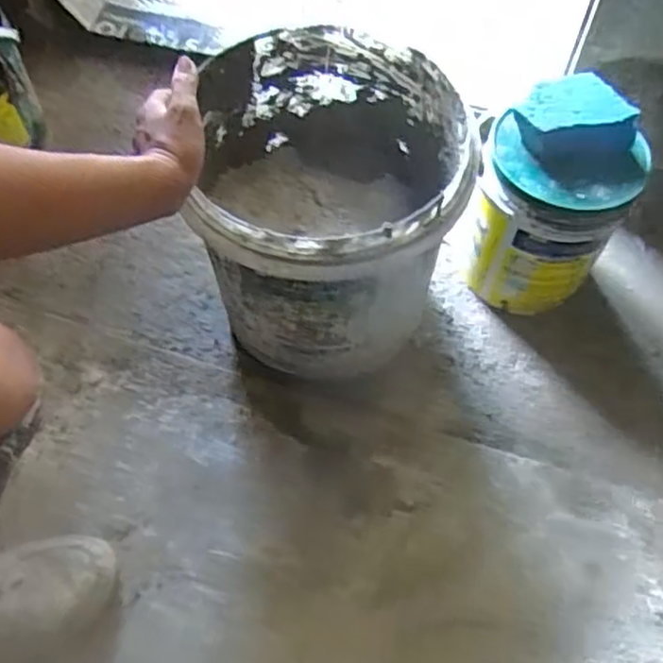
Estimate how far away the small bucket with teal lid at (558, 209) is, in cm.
84.9
